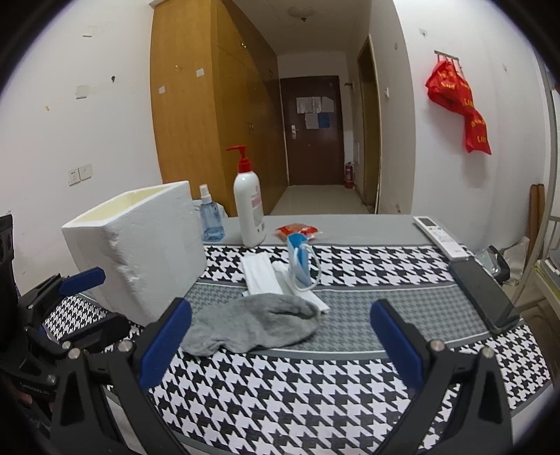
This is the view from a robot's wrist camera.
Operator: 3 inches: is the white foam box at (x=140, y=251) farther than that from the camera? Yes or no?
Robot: Yes
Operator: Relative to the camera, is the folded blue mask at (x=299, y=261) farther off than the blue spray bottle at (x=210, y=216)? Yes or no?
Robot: No
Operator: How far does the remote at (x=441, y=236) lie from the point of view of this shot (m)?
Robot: About 0.353 metres
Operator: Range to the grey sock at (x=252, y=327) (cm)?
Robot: About 24.0 centimetres
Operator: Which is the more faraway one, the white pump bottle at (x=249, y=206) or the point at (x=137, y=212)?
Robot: The white pump bottle at (x=249, y=206)
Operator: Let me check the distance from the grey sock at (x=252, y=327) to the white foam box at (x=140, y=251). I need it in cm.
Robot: About 16.4 centimetres
